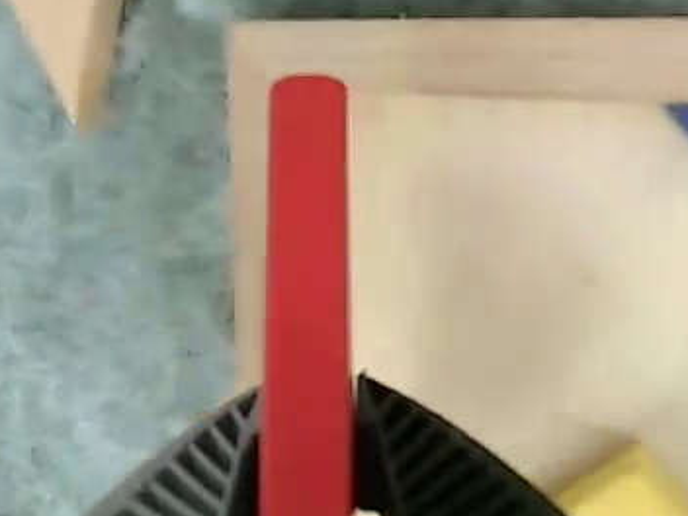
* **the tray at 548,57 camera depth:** 0.113 metres
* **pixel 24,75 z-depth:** 0.152 metres
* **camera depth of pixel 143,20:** 0.143 metres
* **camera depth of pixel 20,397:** 0.171 metres
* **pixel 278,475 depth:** 0.087 metres
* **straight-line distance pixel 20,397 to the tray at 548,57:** 0.117 metres
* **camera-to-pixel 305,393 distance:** 0.090 metres
